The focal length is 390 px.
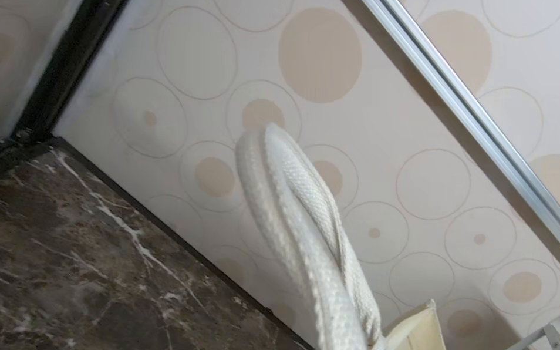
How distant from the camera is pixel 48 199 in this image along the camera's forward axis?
521 millimetres

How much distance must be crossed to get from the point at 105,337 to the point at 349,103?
383mm

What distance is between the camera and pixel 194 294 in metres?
0.563

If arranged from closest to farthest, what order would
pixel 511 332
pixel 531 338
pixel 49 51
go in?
pixel 531 338
pixel 49 51
pixel 511 332

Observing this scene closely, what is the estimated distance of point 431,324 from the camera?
0.281 m

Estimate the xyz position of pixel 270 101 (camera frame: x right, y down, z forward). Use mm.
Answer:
(-7, -89, 547)

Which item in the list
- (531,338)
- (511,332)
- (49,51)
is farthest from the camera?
(511,332)

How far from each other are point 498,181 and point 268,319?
1.310ft

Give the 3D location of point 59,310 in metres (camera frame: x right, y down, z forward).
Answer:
(-0.220, 0.133, 0.438)

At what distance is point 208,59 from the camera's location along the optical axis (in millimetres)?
545

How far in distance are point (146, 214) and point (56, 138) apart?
154 millimetres

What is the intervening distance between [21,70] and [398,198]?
0.493 metres

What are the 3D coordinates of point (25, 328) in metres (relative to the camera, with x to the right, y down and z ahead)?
(-0.235, 0.139, 0.408)

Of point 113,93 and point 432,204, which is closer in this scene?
point 432,204

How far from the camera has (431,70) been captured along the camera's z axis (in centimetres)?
45.2

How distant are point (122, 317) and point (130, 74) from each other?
293mm

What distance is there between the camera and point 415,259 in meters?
0.583

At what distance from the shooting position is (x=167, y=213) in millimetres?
642

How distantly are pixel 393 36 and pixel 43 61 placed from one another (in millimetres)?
427

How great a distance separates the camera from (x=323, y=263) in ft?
0.302

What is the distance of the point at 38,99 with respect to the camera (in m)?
0.580

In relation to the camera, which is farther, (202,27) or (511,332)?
(511,332)
